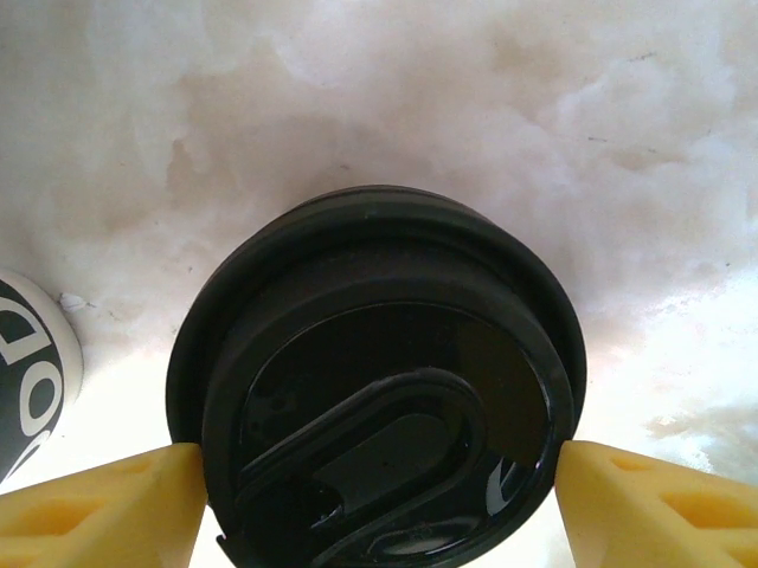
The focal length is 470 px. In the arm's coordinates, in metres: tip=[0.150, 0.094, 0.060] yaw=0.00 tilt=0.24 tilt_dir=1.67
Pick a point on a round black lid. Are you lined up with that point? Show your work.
Round black lid: pixel (379, 355)
Where the gripper would land: (382, 464)
Gap right in the picture ≈ 0.000 m
Gap up in the picture ≈ 0.024 m
Picture right, in the arm's axes = (cos(yaw), sin(yaw)) = (cos(0.00), sin(0.00)) = (1.000, 0.000)
Picture up, in the arm's axes = (-sin(yaw), cos(yaw)) = (0.000, 1.000)
Move = gap right × picture right + gap up × picture up = 0.000 × (1.000, 0.000) + 0.024 × (0.000, 1.000) = (0.000, 0.024) m
New position = tip + move = (0.150, 0.094) + (0.000, 0.024) = (0.150, 0.118) m
Distance to move = √(0.000² + 0.024²) = 0.024 m
Lined up (within 0.02 m)? 0.024 ≥ 0.02, so no
